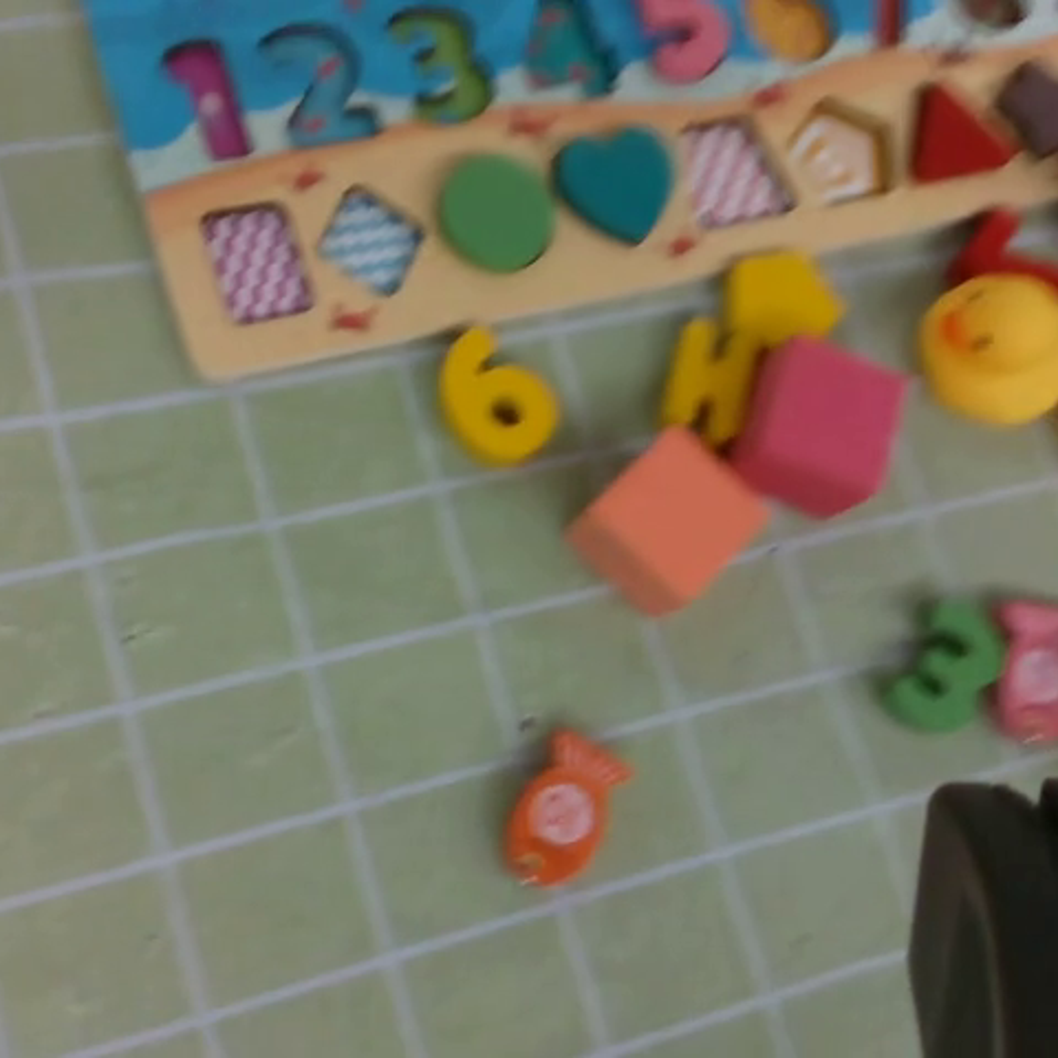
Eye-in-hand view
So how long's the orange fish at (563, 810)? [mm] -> ~41 mm
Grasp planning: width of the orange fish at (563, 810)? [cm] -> ~2.4 cm
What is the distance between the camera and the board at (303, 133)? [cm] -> ~40.4 cm
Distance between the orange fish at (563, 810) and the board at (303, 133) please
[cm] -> ~21.4 cm
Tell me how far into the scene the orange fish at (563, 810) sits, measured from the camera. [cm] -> ~35.7 cm
